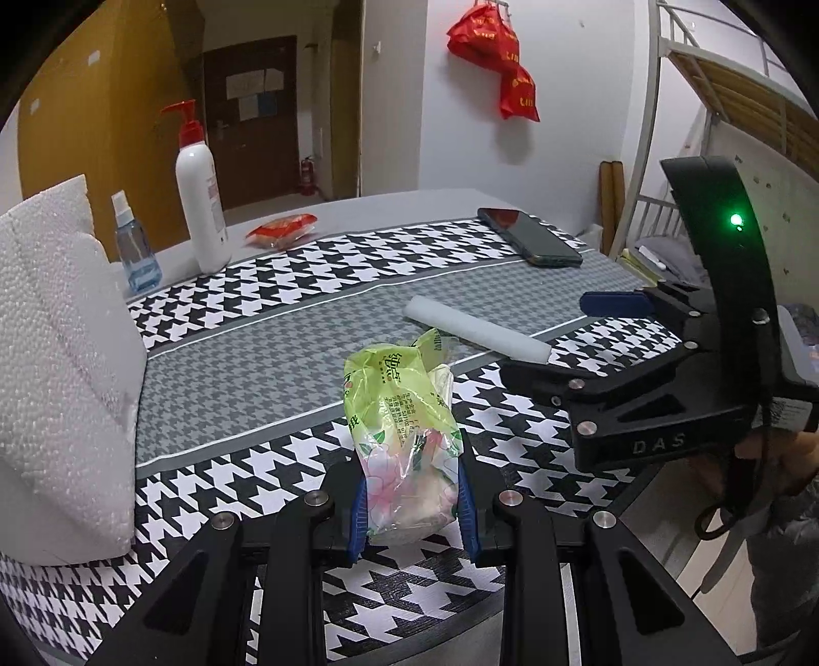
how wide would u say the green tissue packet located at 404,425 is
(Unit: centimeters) 4 cm.
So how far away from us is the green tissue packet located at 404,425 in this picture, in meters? 0.10 m.
